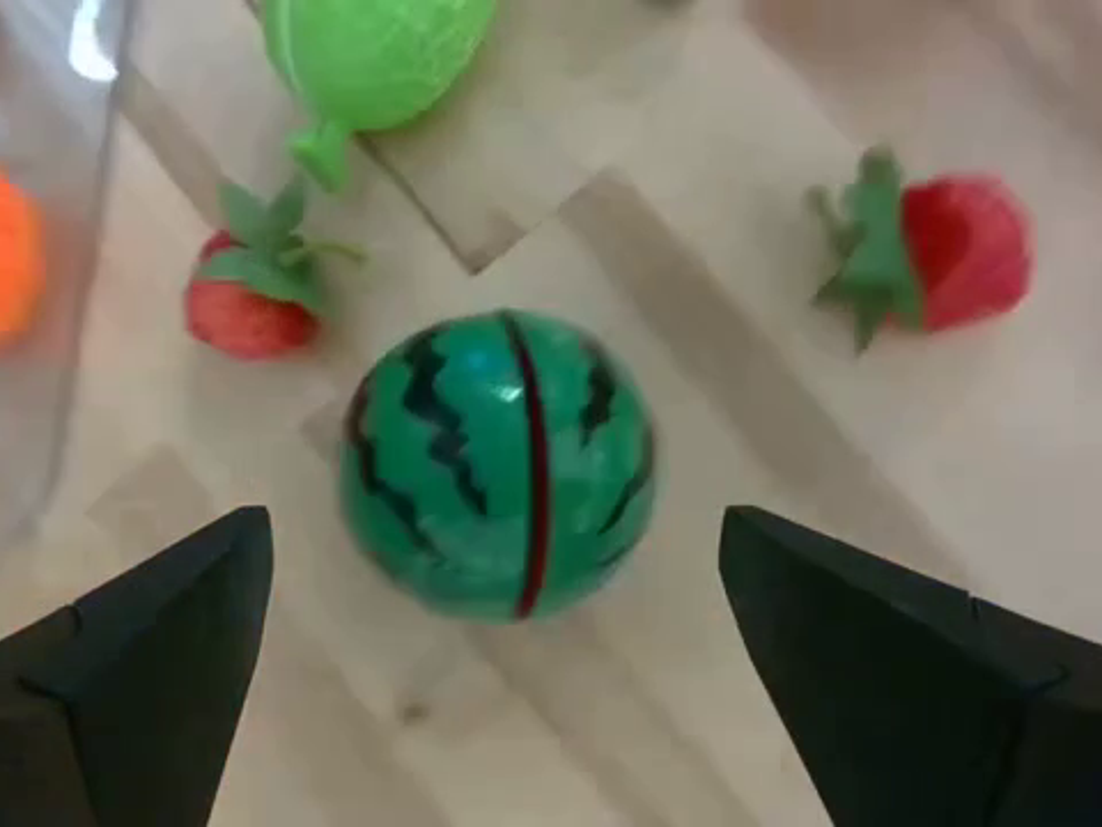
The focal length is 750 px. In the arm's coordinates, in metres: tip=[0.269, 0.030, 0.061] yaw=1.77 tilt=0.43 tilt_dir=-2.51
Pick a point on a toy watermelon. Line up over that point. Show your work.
Toy watermelon: at (499, 428)
Where the gripper would land: (527, 521)
Error right in the image ~ -0.004 m
Error up in the image ~ 0.015 m
Image right, in the arm's axes = (cos(yaw), sin(yaw)) = (cos(1.77), sin(1.77)) = (-0.198, 0.980)
Image up, in the arm's axes = (-sin(yaw), cos(yaw)) = (-0.980, -0.198)
Move = error right * image right + error up * image up = -0.004 * (-0.198, 0.980) + 0.015 * (-0.980, -0.198) = (-0.014, -0.007) m
Goal = tip + move = (0.269, 0.030) + (-0.014, -0.007) = (0.255, 0.023) m
Length of the move = sqrt((-0.014)**2 + (-0.007)**2) = 0.016 m
Lined up to begin with (within 0.02 m)? 0.016 < 0.02, so yes
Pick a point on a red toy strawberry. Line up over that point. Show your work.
Red toy strawberry: at (933, 240)
Where the gripper would land: (527, 521)
Error right in the image ~ 0.078 m
Error up in the image ~ 0.053 m
Image right, in the arm's axes = (cos(yaw), sin(yaw)) = (cos(1.77), sin(1.77)) = (-0.198, 0.980)
Image up, in the arm's axes = (-sin(yaw), cos(yaw)) = (-0.980, -0.198)
Move = error right * image right + error up * image up = 0.078 * (-0.198, 0.980) + 0.053 * (-0.980, -0.198) = (-0.067, 0.066) m
Goal = tip + move = (0.269, 0.030) + (-0.067, 0.066) = (0.202, 0.096) m
Length of the move = sqrt((-0.067)**2 + 0.066**2) = 0.094 m
Lined up to begin with (within 0.02 m)? 0.094 >= 0.02, so no
